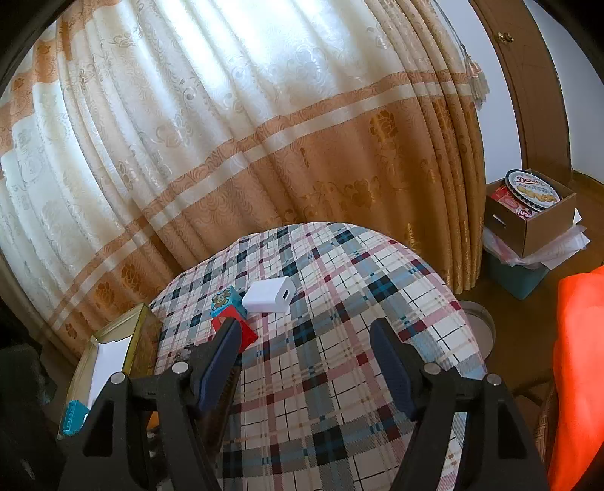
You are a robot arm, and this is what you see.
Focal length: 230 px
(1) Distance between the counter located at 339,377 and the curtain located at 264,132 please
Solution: About 44.4 centimetres.
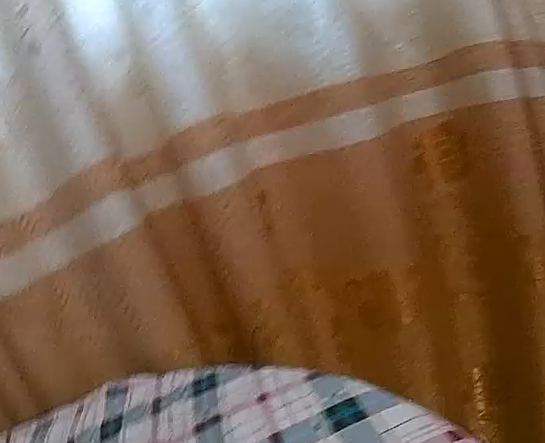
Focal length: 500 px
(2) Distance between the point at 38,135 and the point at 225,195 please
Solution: About 18.5 centimetres.
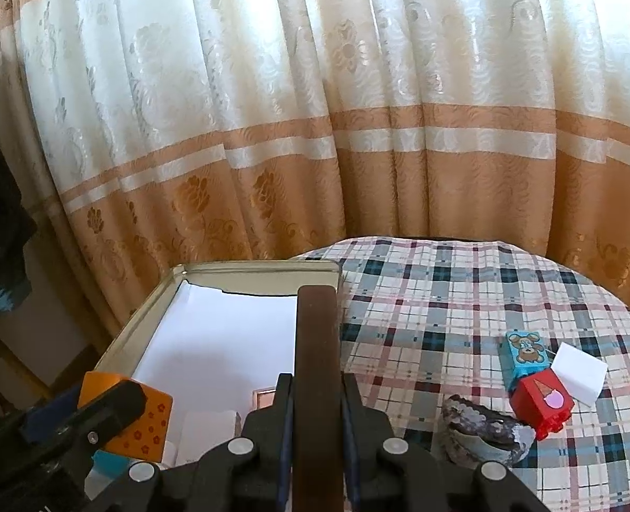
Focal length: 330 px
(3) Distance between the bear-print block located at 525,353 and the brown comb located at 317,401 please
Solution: About 19.6 centimetres.
